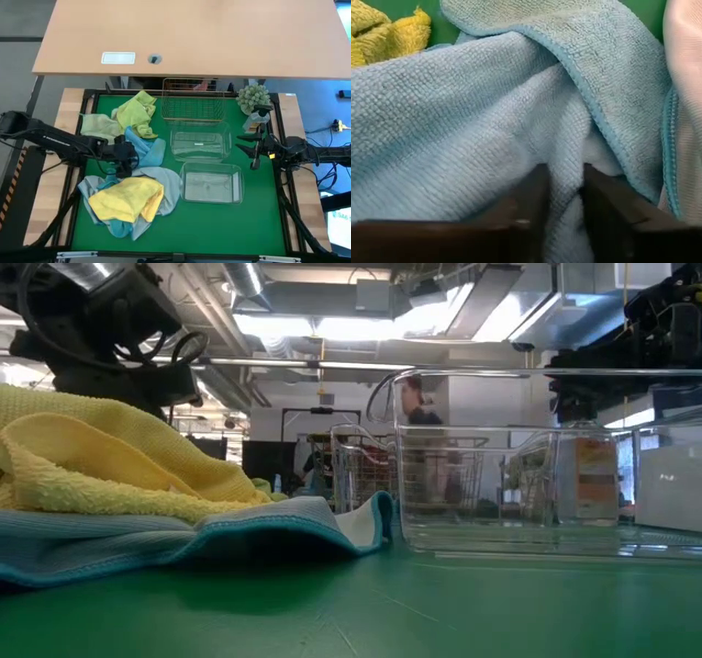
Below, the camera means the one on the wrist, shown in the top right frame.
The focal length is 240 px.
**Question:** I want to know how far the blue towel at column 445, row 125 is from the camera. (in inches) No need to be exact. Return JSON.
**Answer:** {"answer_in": 4}

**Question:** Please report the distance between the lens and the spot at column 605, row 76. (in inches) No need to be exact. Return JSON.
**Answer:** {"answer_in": 5}

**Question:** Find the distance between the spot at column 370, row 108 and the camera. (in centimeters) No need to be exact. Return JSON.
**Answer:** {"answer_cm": 9}

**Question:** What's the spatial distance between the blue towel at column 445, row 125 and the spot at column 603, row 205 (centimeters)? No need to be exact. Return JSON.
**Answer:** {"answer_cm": 7}

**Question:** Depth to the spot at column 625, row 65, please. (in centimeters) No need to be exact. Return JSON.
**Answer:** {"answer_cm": 12}

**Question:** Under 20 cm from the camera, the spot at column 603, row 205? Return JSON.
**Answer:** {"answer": true}

